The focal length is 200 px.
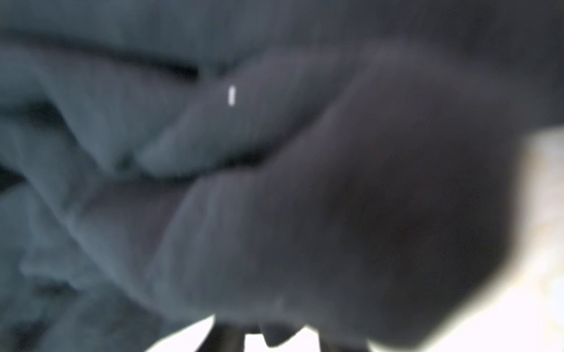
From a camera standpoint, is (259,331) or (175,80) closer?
(175,80)

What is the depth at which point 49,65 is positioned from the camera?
58mm

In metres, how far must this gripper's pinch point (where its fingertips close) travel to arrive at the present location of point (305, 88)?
0.083

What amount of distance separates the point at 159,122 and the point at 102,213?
3.5 centimetres

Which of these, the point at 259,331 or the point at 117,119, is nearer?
the point at 117,119

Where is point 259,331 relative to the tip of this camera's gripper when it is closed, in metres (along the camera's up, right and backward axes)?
(-0.016, -0.008, 0.005)

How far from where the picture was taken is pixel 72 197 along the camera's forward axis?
2.69 inches

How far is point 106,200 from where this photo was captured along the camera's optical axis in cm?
6.6

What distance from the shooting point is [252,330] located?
8.1 centimetres

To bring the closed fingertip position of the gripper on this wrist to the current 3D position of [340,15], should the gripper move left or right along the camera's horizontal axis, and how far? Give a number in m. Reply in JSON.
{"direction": "right", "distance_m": 0.017}

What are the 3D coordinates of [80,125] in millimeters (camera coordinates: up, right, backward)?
(15, -62, -61)

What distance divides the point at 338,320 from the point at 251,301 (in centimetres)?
3.0

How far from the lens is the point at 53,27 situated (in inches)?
2.26

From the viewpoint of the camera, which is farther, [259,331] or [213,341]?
[259,331]

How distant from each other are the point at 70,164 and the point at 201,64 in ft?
0.186

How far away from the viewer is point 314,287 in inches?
2.50

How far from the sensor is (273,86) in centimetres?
5.4

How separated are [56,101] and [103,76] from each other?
0.018m

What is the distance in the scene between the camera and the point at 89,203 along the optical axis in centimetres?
6.7

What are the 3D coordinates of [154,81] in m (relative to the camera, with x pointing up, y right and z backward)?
(0.026, -0.037, -0.058)

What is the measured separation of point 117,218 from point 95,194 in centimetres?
1.3

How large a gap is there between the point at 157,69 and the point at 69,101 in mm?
29

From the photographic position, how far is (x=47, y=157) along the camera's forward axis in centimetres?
6.6

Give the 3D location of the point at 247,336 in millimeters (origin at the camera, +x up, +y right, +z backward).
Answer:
(-58, -13, -75)
